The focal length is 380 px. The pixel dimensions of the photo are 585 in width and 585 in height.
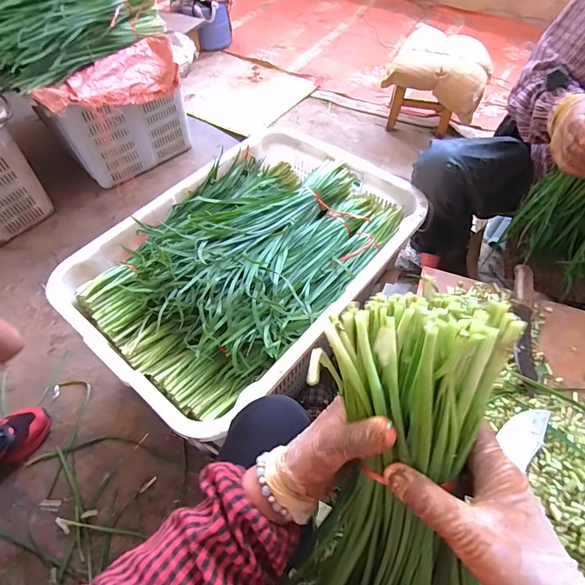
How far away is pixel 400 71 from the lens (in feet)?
4.247

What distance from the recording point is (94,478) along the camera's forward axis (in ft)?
2.708

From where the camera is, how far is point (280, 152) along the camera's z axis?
0.985 meters

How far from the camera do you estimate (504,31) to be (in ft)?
6.767

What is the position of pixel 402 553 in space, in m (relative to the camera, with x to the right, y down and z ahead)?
(0.081, 0.192, 0.278)

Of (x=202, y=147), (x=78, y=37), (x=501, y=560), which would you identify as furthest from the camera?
(x=202, y=147)

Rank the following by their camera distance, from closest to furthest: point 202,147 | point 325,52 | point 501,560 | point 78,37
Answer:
1. point 501,560
2. point 78,37
3. point 202,147
4. point 325,52

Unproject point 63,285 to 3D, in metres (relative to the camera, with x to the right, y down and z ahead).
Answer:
(-0.427, -0.012, 0.703)

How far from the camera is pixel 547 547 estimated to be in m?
0.231

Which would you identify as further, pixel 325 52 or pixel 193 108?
pixel 325 52

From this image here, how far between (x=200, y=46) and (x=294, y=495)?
7.417 ft

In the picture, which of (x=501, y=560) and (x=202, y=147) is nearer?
(x=501, y=560)

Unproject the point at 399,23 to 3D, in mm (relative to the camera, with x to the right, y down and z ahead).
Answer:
(594, -1492, 2096)

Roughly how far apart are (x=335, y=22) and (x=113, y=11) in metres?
1.378

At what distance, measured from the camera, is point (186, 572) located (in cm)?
29.4

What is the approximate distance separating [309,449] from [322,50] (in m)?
2.146

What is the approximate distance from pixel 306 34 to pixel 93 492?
2270 millimetres

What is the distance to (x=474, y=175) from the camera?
77.5cm

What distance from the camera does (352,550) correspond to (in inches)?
11.64

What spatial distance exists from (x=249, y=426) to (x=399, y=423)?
12.29 inches

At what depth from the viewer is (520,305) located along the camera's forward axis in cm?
70.0

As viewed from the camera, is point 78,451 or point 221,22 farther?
point 221,22

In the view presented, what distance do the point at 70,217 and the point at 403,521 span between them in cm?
136.4
